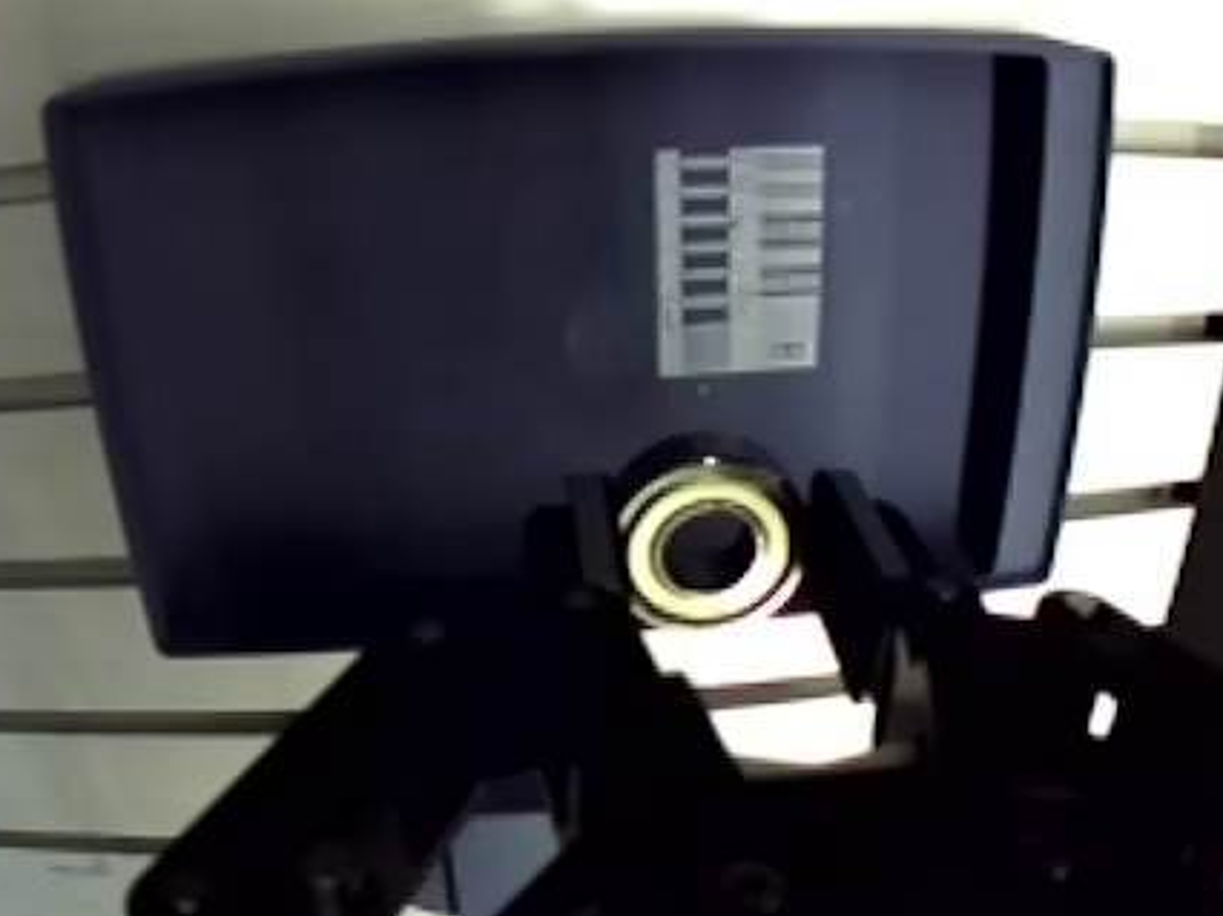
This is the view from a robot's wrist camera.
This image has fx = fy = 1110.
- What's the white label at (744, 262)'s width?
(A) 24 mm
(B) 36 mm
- (B) 36 mm
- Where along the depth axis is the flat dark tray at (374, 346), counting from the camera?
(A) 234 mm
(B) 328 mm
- (A) 234 mm
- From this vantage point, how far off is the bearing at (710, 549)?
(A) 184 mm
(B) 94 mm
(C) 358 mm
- (A) 184 mm
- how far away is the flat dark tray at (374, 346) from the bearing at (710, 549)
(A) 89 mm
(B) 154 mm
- (A) 89 mm
